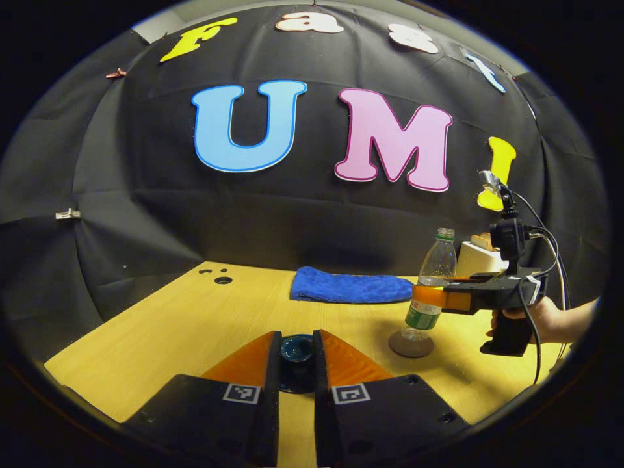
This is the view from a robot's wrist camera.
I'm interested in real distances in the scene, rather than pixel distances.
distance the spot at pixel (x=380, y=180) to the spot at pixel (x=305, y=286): 40 cm
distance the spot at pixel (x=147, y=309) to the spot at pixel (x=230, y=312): 22 cm
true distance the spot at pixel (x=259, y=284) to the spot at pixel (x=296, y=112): 59 cm
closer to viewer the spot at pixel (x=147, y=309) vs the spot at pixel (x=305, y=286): the spot at pixel (x=147, y=309)
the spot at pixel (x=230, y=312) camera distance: 44 cm
